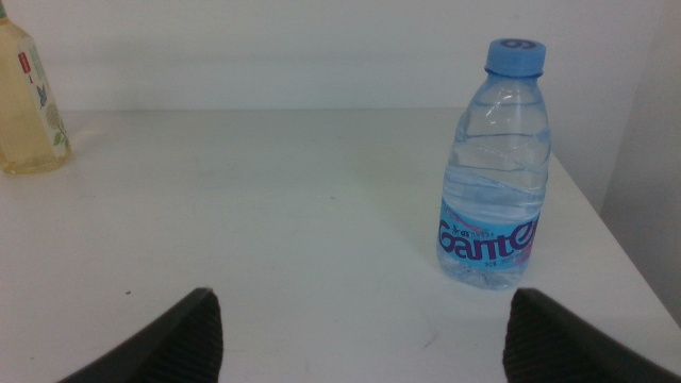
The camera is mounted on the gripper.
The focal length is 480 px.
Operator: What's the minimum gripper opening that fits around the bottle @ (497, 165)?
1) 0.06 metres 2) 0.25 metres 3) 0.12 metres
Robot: 1)
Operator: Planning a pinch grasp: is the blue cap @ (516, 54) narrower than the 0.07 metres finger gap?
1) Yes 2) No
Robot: 1)
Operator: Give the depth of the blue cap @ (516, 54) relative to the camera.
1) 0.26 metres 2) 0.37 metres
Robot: 1)
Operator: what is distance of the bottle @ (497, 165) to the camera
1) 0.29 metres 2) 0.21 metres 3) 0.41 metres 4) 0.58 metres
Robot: 1)
